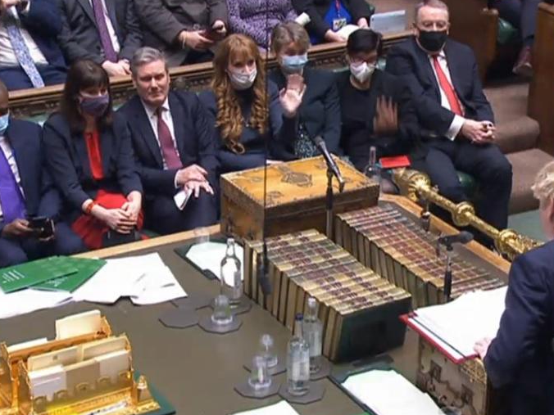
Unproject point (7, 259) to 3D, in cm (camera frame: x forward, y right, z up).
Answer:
(490, -102, -20)

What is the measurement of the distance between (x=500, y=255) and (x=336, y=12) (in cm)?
281

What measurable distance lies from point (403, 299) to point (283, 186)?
0.82 metres

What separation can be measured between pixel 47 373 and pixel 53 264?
0.93m

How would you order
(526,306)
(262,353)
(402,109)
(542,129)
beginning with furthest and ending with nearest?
(542,129)
(402,109)
(262,353)
(526,306)

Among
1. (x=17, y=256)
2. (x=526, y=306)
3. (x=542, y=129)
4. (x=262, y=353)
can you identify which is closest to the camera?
(x=526, y=306)

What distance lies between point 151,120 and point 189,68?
43cm

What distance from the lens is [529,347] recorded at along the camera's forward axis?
3.10 metres

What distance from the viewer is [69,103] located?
5.09 meters

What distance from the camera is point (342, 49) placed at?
5993mm

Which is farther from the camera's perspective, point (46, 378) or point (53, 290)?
point (53, 290)

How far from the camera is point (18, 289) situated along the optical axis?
4.08m

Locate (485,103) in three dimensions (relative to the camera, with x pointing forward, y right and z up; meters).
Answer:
(6.13, 1.00, 0.50)

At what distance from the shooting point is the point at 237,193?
14.1ft

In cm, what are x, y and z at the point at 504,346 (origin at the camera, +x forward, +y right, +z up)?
(310, 55, -34)

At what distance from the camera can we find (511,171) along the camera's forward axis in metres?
6.00

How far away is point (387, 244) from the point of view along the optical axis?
159 inches

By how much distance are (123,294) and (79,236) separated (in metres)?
1.09

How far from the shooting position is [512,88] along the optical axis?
24.7ft

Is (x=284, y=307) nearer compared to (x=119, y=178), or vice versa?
(x=284, y=307)

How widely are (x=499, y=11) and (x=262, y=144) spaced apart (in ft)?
8.21

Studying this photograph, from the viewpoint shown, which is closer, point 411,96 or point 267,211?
point 267,211

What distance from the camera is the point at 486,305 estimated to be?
140 inches
